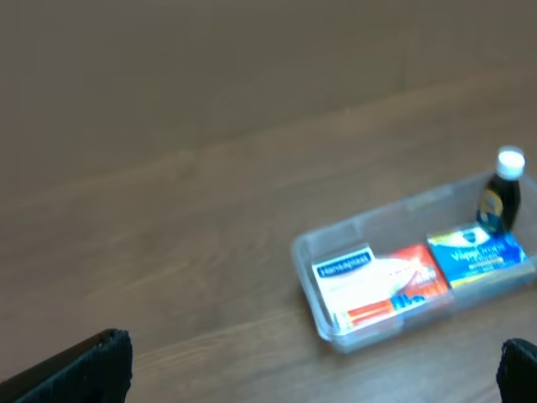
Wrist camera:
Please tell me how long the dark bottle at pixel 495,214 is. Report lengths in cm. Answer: I'd put the dark bottle at pixel 495,214 at 11.8 cm.
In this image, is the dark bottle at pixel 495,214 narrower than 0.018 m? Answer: No
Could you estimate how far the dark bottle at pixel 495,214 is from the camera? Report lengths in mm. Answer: Close to 500 mm.
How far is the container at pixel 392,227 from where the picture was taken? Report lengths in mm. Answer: Around 524 mm.
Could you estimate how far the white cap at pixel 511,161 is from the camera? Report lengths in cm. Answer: The depth is 46.0 cm.
